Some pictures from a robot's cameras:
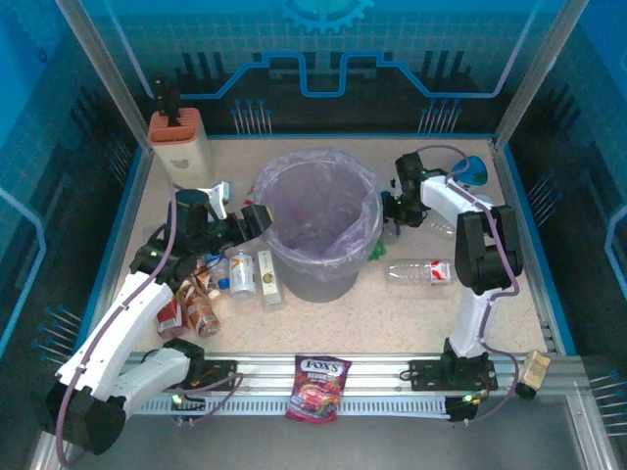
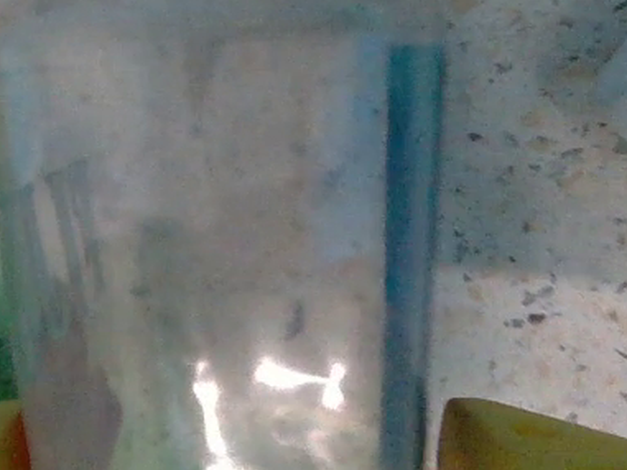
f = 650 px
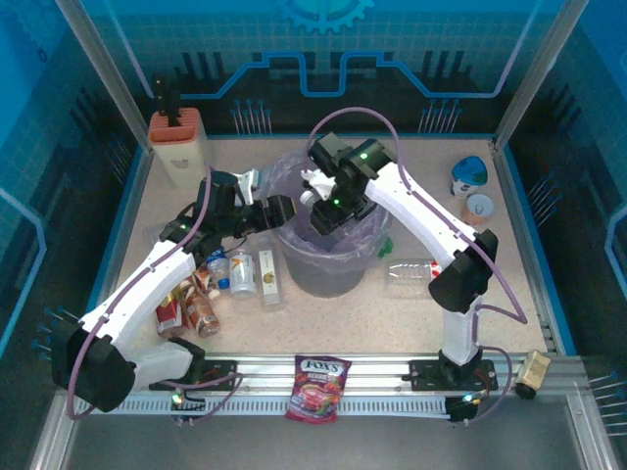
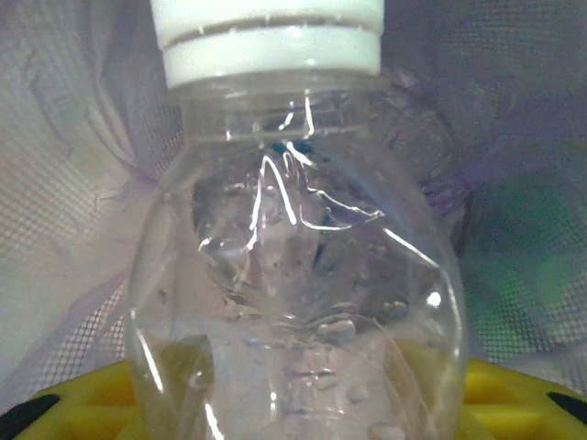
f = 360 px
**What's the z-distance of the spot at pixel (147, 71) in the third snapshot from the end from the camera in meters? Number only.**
0.061

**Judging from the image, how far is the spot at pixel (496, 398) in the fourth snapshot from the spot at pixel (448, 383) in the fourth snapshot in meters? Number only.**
0.011

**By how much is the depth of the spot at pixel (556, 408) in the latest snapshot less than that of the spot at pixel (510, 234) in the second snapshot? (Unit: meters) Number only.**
0.060

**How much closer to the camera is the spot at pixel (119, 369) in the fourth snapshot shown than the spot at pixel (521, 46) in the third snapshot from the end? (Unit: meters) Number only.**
0.032

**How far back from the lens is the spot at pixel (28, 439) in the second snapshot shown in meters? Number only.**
0.081

